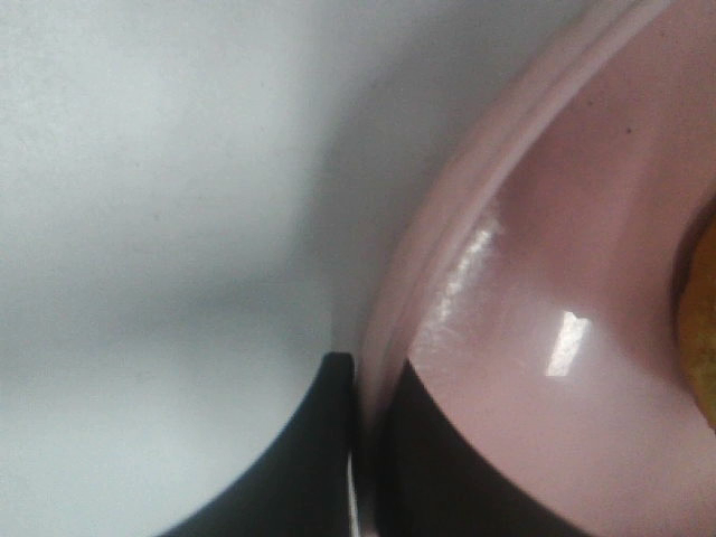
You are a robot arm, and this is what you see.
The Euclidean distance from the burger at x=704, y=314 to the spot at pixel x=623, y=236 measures 0.03 m.
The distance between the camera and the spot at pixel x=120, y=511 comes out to 0.13 m.
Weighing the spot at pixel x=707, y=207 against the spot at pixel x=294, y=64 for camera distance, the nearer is the spot at pixel x=294, y=64.
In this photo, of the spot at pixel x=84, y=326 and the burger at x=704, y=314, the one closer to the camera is the spot at pixel x=84, y=326.
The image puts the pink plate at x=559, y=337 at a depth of 0.13 m.
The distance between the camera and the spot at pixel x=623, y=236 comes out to 0.12 m.
